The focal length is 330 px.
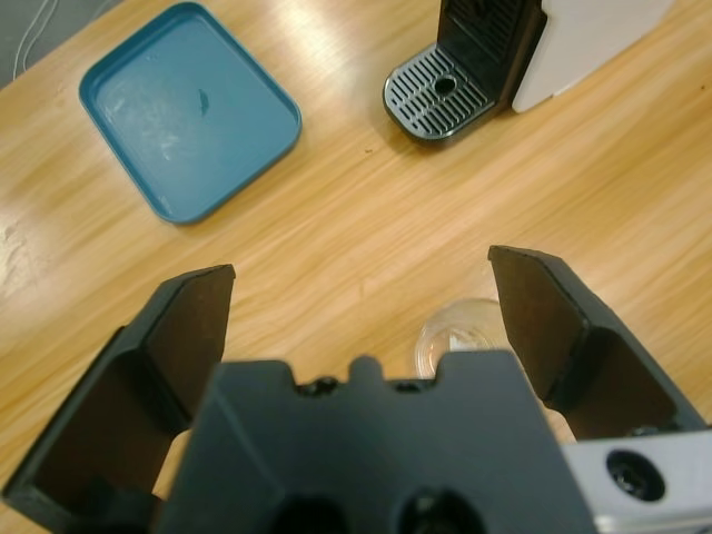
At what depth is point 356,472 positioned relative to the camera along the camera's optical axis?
42 millimetres

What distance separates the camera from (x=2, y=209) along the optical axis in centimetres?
34.7

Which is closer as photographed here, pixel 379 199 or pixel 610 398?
pixel 610 398

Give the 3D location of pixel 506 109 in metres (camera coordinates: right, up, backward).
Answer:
(0.134, 0.167, -0.308)

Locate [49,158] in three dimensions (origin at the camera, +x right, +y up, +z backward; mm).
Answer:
(-344, 142, -353)

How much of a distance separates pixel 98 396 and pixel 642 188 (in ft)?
1.25

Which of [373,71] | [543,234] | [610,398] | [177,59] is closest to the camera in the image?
[610,398]

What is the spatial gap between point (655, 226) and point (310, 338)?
308 mm

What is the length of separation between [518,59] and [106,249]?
0.40m

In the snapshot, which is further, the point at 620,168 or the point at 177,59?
the point at 177,59

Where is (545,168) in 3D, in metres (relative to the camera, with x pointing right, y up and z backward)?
(0.163, 0.107, -0.294)

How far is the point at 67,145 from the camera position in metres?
0.35

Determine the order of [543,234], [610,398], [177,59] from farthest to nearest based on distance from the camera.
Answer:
[177,59], [543,234], [610,398]

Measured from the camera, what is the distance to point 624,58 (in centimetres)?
30.6

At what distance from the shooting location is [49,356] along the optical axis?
0.31 m

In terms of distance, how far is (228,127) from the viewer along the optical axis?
0.34 metres

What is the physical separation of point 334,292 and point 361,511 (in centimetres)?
25.6

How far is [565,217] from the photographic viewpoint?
284mm

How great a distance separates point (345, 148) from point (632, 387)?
1.001 feet

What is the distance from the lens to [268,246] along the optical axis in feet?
1.01

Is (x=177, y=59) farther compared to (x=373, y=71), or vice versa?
(x=177, y=59)

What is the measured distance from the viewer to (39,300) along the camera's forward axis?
12.65 inches

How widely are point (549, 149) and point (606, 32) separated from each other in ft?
0.31
